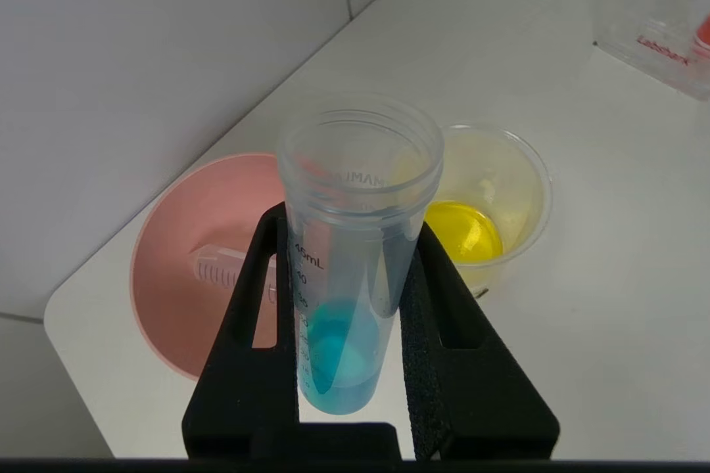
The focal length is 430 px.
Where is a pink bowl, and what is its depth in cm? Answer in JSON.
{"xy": [207, 212], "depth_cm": 31.8}
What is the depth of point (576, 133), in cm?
31.9
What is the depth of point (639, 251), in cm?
28.5
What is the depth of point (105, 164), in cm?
31.8
